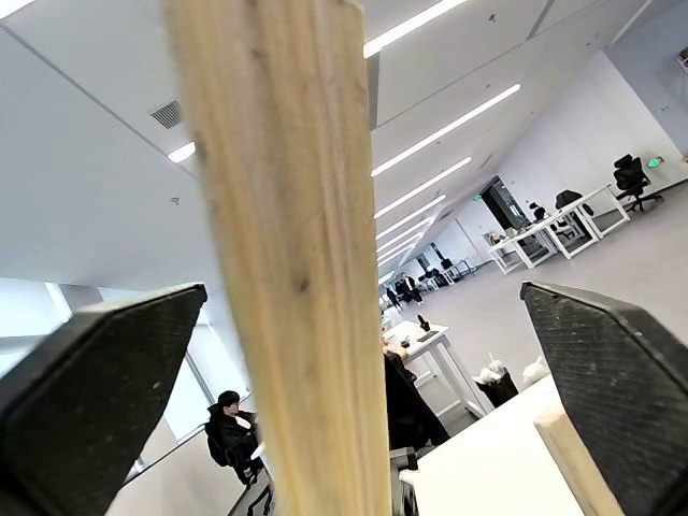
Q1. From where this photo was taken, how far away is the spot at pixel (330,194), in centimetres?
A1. 8.3 cm

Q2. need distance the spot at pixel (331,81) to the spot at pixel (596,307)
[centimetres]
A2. 7.7 cm

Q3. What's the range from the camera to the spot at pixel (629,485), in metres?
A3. 0.058 m

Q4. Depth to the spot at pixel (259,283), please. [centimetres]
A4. 8.2 cm

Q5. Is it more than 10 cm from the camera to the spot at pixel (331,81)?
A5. no

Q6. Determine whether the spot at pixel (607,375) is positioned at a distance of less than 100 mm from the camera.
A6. yes

